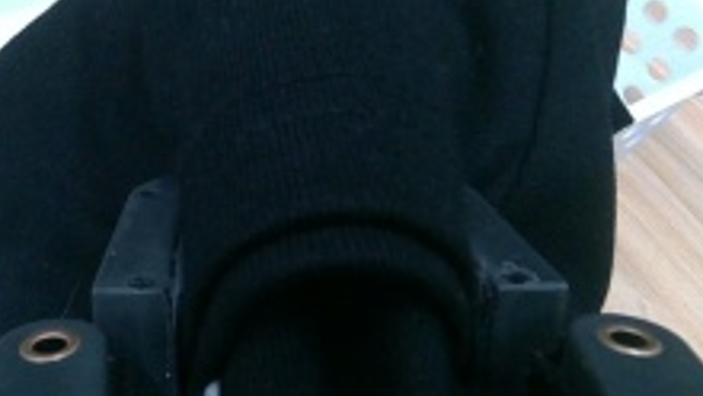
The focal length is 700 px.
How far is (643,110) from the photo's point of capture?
0.228 meters

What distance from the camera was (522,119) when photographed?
11.5 centimetres

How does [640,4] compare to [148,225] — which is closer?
[148,225]

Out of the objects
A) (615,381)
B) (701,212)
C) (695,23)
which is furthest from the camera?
(701,212)

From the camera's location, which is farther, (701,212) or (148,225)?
(701,212)

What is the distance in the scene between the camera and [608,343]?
0.240 ft

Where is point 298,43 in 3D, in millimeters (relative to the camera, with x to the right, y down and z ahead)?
(-7, -19, 85)

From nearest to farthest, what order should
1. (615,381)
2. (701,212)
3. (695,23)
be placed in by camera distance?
(615,381) < (695,23) < (701,212)

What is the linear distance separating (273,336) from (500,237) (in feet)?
0.108

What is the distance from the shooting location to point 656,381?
2.68 inches

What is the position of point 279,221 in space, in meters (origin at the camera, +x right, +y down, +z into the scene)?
(-0.008, 0.002, 0.073)

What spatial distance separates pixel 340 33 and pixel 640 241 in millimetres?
252

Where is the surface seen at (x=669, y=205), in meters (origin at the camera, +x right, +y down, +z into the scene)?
(0.132, 0.003, 0.320)

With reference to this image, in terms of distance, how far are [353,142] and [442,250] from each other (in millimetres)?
15

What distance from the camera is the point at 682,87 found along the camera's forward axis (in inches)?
9.26

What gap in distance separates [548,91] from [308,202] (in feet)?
0.189

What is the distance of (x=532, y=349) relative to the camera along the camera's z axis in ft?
0.262

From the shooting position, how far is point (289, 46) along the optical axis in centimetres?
8.5

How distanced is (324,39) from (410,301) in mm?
34

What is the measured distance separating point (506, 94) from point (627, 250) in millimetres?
211

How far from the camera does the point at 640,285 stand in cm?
29.5

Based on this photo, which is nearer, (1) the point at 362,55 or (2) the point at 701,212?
(1) the point at 362,55

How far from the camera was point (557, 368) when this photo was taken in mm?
74
